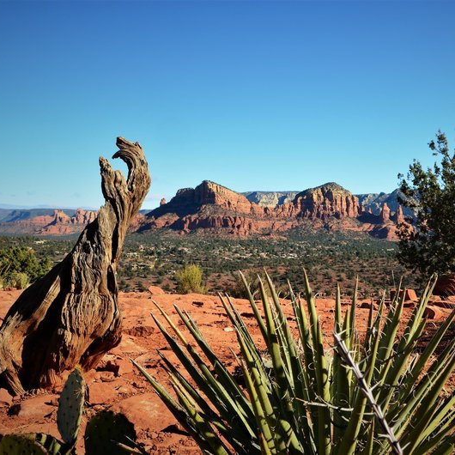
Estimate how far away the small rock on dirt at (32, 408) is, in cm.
354.7
